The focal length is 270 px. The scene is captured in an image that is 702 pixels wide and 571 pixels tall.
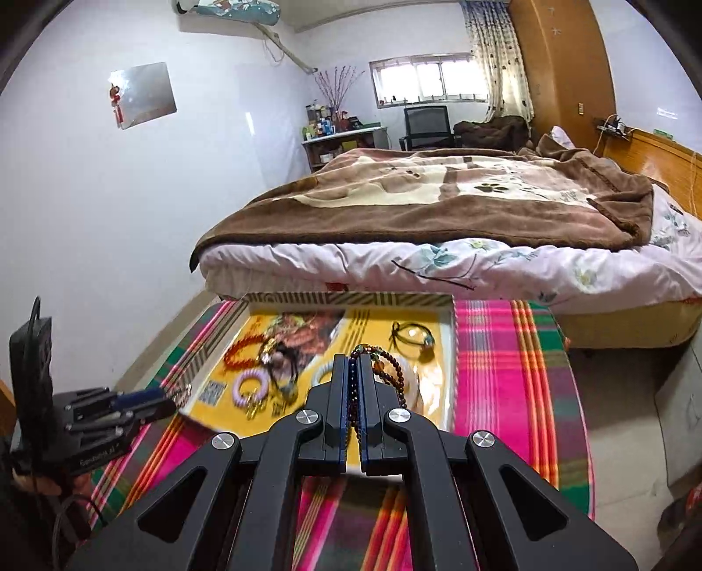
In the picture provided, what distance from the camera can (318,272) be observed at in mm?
683

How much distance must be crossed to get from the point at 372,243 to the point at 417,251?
0.400ft

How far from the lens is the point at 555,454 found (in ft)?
0.531

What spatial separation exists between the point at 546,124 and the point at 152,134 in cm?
271.8

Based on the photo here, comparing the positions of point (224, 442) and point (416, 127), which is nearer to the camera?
point (224, 442)

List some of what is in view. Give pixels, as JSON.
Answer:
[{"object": "dark bead string", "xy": [388, 367]}]

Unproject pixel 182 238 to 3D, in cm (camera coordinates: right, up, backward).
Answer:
(-97.1, 32.9, -133.6)

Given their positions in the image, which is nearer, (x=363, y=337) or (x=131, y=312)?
(x=363, y=337)

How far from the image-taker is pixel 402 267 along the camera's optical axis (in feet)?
1.942

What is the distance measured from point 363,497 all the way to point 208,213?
1727 millimetres

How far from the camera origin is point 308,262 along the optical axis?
690 mm

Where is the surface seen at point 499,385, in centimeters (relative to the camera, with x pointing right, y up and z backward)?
(15.9, -9.7, -24.4)

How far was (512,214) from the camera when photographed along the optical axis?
27.25 inches

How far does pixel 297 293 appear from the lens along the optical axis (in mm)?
403

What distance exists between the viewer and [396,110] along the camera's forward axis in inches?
87.58

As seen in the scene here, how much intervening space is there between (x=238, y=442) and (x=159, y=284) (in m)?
1.536

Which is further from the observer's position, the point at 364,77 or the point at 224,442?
the point at 364,77

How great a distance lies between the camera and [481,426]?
21.5 cm
